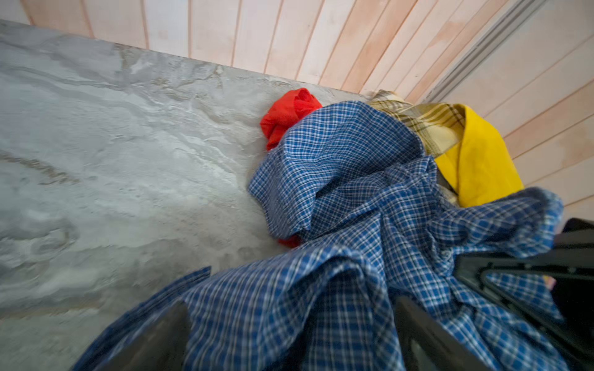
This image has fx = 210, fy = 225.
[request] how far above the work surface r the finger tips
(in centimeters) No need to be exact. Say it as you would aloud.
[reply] fourteen centimetres
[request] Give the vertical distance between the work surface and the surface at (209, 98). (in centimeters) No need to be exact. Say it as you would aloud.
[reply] zero centimetres
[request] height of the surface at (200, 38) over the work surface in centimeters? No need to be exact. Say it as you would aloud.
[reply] two centimetres
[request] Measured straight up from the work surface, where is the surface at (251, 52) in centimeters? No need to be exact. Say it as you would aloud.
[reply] two centimetres
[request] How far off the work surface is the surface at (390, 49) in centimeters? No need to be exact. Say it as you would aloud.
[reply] ten centimetres
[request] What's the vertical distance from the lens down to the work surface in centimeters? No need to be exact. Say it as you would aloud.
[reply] twenty-four centimetres
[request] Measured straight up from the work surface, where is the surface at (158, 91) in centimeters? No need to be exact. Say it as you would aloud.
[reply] zero centimetres
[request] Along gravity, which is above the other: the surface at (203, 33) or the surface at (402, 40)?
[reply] the surface at (402, 40)
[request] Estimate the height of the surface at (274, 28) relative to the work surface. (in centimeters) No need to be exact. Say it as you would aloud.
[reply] seven centimetres
